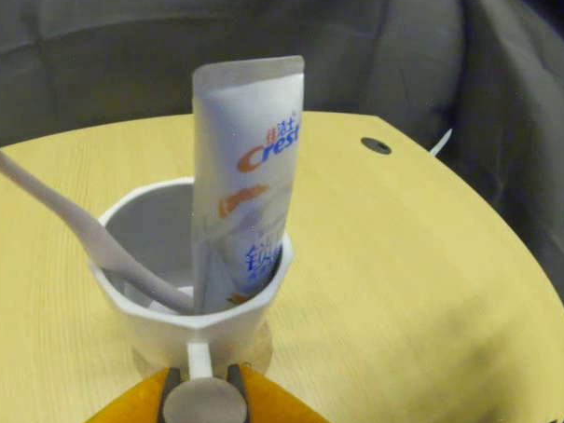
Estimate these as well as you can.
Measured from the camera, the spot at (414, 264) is 290 mm away.
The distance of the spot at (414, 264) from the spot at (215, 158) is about 268 mm.
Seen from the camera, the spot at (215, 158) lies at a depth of 92 mm.
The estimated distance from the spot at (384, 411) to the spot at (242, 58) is 588 mm.
